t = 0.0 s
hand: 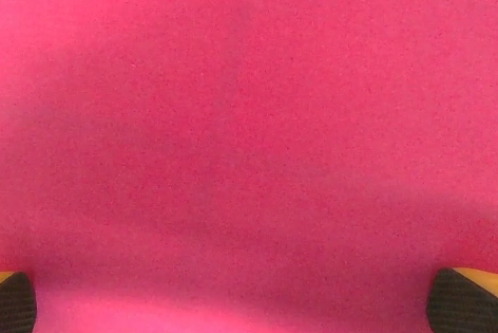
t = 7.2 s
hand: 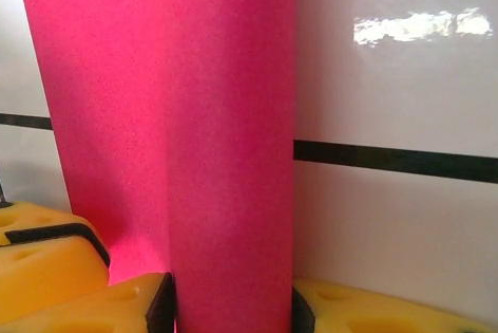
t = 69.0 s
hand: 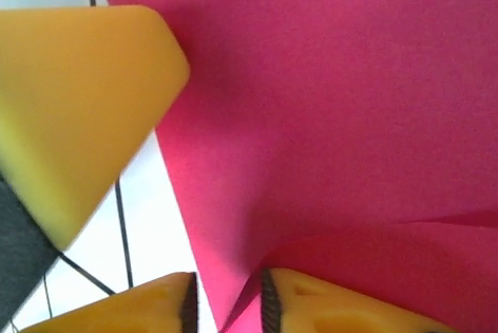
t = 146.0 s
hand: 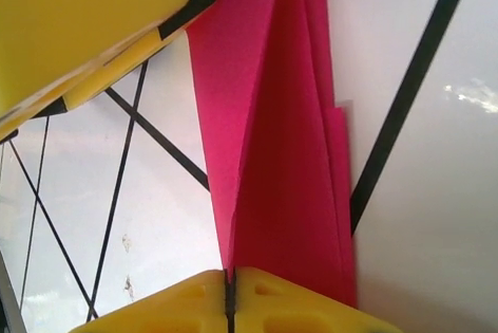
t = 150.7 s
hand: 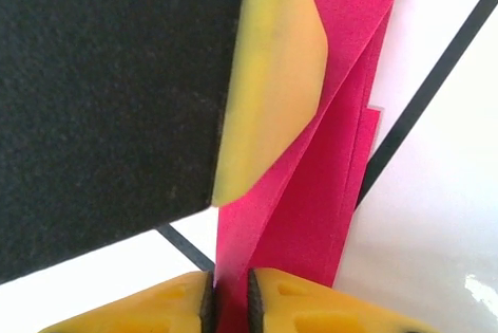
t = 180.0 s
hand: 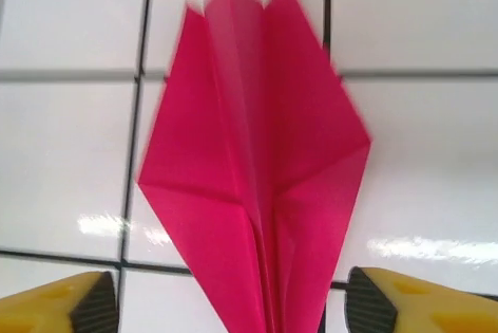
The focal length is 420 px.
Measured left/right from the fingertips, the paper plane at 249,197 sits 10mm to the right.
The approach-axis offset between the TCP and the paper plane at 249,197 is 84mm.
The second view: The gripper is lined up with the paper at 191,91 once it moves 7mm to the left and 48mm up.
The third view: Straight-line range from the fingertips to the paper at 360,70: 55mm.
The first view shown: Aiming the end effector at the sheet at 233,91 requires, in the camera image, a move up.
